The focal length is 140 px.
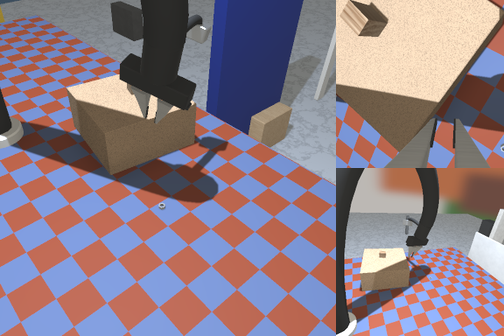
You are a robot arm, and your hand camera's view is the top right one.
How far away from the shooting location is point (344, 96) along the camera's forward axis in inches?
8.05

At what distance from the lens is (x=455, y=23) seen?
11.5cm

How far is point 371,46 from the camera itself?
0.165 m

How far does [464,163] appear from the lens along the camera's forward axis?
0.288ft

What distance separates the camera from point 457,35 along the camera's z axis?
4.58 inches

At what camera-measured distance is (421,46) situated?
0.137 meters

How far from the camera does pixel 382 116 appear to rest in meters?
0.183
